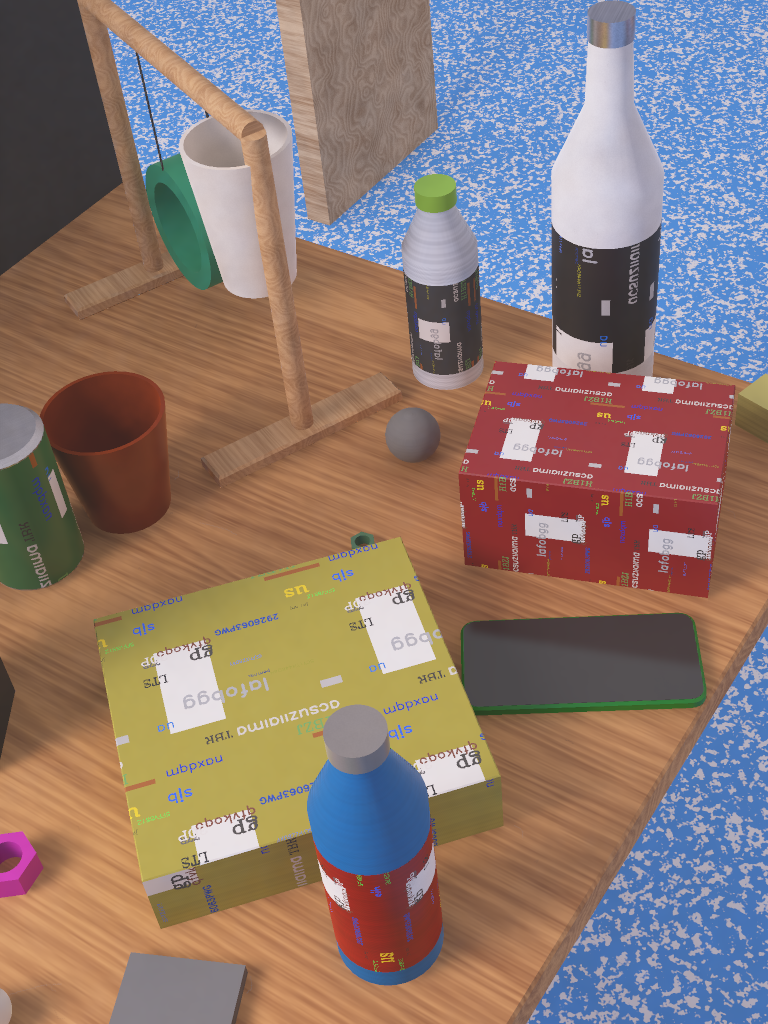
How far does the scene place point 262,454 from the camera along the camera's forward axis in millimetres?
1062

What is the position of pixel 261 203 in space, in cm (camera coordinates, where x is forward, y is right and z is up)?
(93.6, -8.0, 20.2)

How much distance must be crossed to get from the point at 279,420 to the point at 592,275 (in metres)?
0.261

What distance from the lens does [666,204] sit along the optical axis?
8.850 ft

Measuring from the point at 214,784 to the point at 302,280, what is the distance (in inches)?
21.68

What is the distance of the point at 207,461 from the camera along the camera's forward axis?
1062 millimetres

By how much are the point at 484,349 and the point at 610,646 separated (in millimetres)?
324

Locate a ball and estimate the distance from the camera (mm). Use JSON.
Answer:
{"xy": [412, 435], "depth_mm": 1030}

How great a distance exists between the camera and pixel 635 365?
1050 millimetres

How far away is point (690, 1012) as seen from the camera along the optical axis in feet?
5.226

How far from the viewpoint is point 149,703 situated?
855 millimetres

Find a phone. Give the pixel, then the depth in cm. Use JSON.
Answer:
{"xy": [582, 664], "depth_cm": 90.3}

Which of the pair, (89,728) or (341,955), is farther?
(89,728)

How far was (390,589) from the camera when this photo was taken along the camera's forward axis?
0.902 meters

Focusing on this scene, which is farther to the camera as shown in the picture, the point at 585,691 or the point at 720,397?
the point at 720,397

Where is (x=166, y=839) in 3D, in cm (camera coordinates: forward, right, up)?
(78.7, -12.0, -18.0)

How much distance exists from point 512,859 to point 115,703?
0.252 metres

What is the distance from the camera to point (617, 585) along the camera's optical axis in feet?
3.136
